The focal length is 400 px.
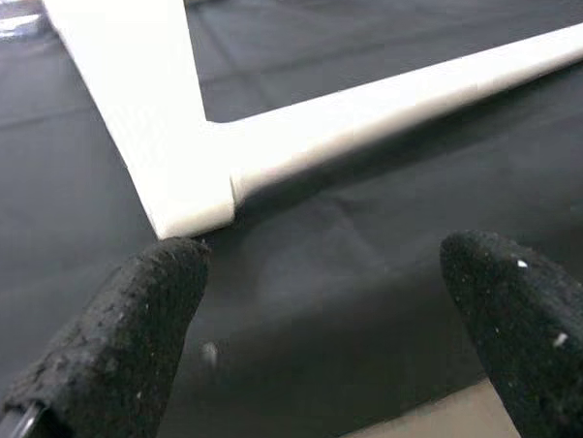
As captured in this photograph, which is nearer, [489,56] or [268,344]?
[268,344]

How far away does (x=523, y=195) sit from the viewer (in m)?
0.212

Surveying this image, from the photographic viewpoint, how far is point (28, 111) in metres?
0.319

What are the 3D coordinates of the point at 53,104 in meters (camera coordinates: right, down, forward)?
(-0.199, -0.096, 0.328)

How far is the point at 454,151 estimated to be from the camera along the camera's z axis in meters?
0.240

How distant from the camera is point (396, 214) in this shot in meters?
0.206

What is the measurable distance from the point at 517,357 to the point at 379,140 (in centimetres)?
18.6

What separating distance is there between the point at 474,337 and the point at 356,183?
0.144 m

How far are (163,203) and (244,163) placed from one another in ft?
0.146

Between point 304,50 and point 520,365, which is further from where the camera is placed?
point 304,50

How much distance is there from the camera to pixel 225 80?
335 mm

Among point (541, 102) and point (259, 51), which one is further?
point (259, 51)

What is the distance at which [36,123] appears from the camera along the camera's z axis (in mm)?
304

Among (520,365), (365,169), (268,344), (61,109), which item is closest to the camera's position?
(520,365)

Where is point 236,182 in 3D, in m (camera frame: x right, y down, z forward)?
(-0.028, -0.018, 0.200)

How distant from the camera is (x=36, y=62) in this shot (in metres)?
0.408

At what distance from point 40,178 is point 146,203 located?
10.9 centimetres

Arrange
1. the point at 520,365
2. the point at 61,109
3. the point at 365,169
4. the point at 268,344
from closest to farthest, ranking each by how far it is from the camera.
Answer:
the point at 520,365 < the point at 268,344 < the point at 365,169 < the point at 61,109

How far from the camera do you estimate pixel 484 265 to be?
81 mm

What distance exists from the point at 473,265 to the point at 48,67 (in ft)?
1.487

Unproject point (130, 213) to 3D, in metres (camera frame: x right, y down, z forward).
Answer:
(-0.086, -0.003, 0.212)

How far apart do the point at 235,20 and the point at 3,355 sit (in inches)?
17.05

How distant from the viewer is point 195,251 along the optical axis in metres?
0.096
